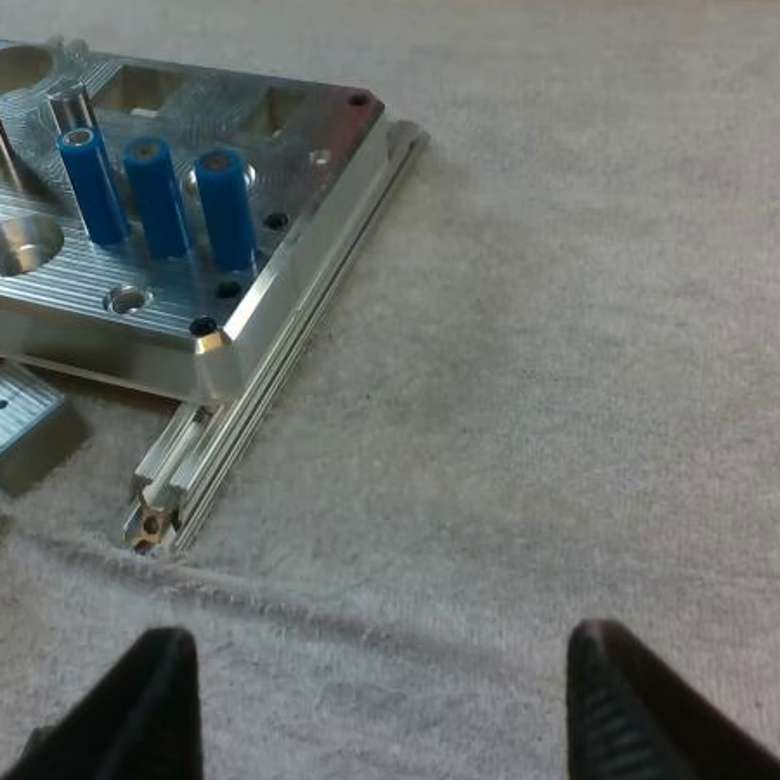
Set the gripper width for the blue cylinder located at 149,172: how wide is it? I need it in cm.
~1.7 centimetres
Give me the range from the camera to the blue cylinder located at 149,172. I need it in cm.
~40.8 centimetres
What's the span of the blue cylinder located at 149,172 along its longest direction? I need it in cm.
~4.9 centimetres
